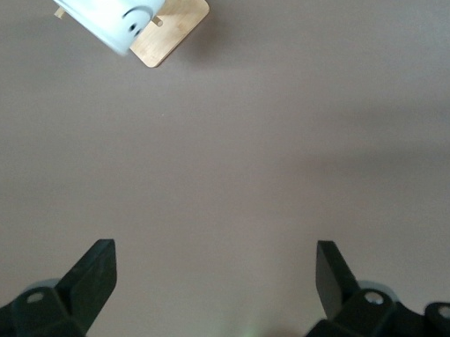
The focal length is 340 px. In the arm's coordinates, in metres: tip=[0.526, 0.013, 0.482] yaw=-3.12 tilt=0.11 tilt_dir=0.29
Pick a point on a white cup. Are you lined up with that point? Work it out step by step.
White cup: at (116, 18)
Where the gripper would land: (259, 132)
Gap right in the picture ≈ -0.133 m
Gap up in the picture ≈ 0.156 m
Picture right, in the arm's axes = (cos(yaw), sin(yaw)) = (cos(-3.12), sin(-3.12)) = (-1.000, -0.022)
Picture up, in the arm's axes = (-sin(yaw), cos(yaw)) = (0.022, -1.000)
Move = gap right * picture right + gap up * picture up = -0.133 * (-1.000, -0.022) + 0.156 * (0.022, -1.000) = (0.136, -0.153) m
Goal = tip + move = (0.526, 0.013) + (0.136, -0.153) = (0.662, -0.140) m
Length of the move = sqrt(0.136^2 + (-0.153)^2) = 0.205 m
Lined up (within 0.02 m)? 0.205 >= 0.02, so no
